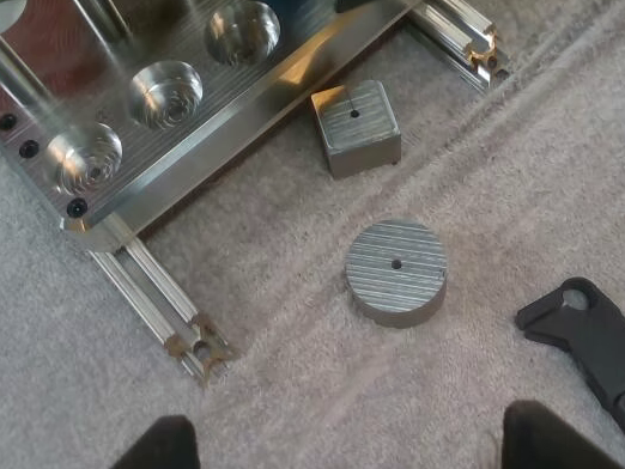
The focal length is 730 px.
(1) What's the depth to the round metal disc located at x=398, y=270?
Solution: 0.354 m.
(2) I need the actual distance from point x=19, y=186 to the round metal disc located at x=398, y=270, not the on-screen one.
Solution: 0.236 m.
(3) Depth reading at point x=356, y=333?
Solution: 0.374 m.
